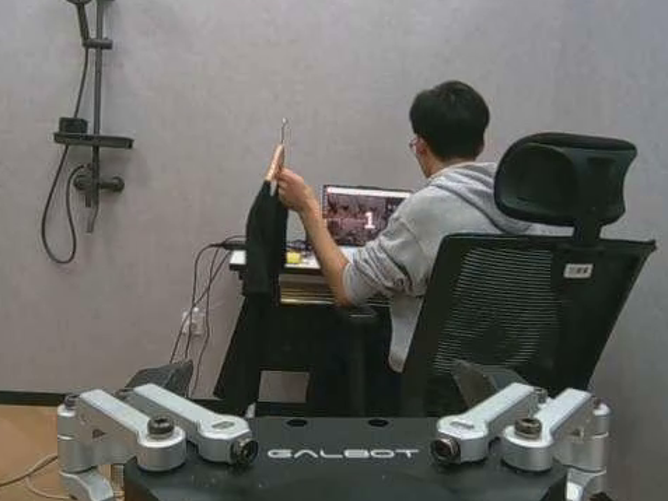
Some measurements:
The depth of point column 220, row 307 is 2.2 m.
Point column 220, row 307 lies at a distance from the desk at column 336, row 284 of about 1.0 m.
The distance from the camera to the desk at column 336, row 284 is 1.3 m.
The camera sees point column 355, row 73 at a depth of 2.2 m.
